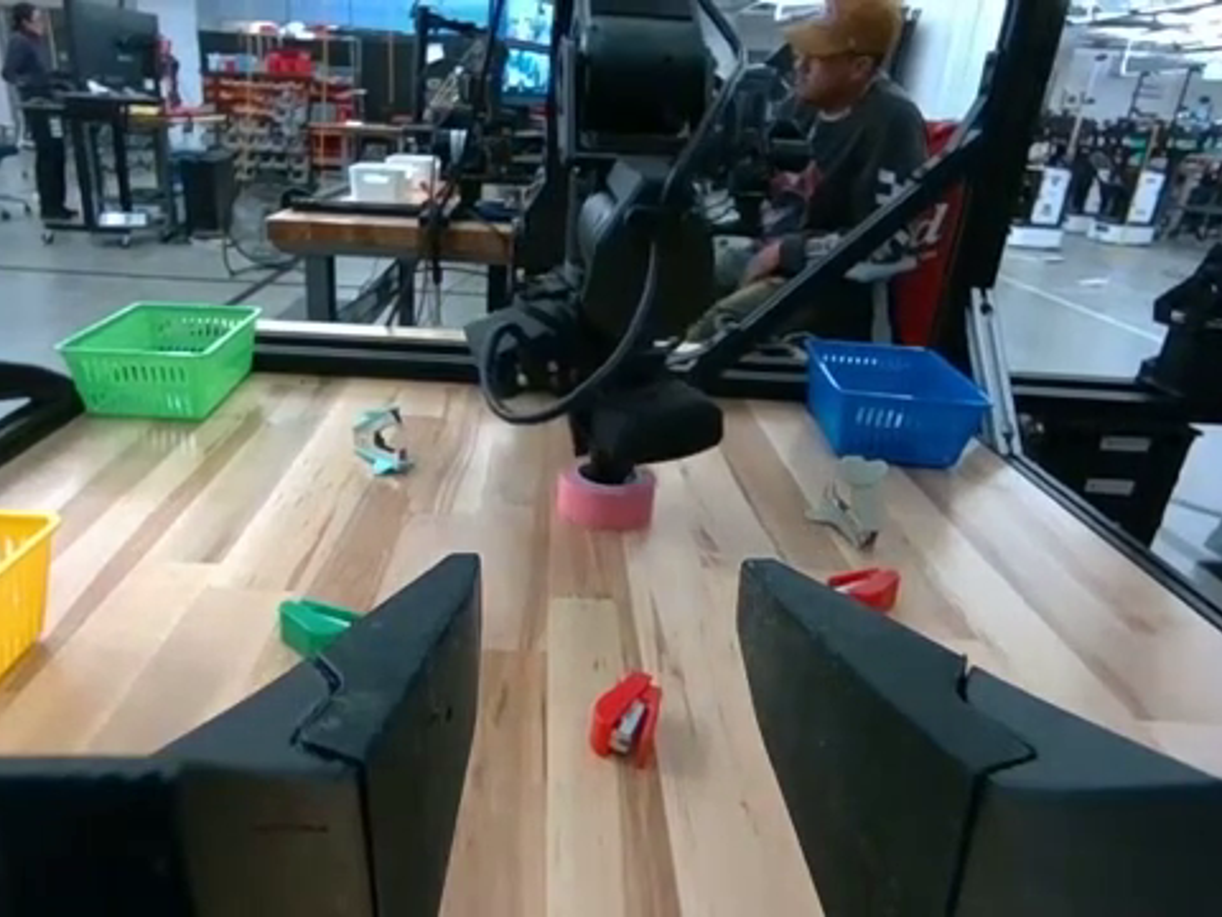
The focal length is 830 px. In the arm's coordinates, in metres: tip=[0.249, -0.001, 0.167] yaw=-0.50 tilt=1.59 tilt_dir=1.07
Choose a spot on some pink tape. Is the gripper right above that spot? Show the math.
Pink tape: at (604, 508)
Going straight down, the gripper lands: below the image
Error right in the image ≈ 0.033 m
Error up in the image ≈ 0.373 m
Image right, in the arm's axes = (cos(yaw), sin(yaw)) = (cos(-0.50), sin(-0.50)) = (0.878, -0.479)
Image up, in the arm's axes = (-sin(yaw), cos(yaw)) = (0.479, 0.878)
Move = error right · image right + error up · image up = 0.033 · (0.878, -0.479) + 0.373 · (0.479, 0.878) = (0.208, 0.312) m
Goal = tip + move = (0.249, -0.001) + (0.208, 0.312) = (0.457, 0.311) m
Length of the move = √(0.208² + 0.312²) = 0.375 m
Lined up (within 0.02 m)? 0.375 ≥ 0.02, so no
